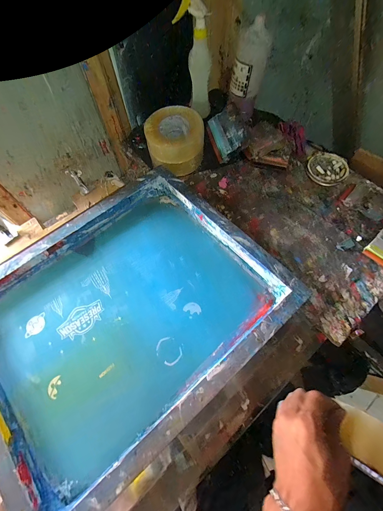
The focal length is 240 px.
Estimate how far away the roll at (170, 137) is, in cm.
62.4
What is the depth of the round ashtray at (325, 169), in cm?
62.2
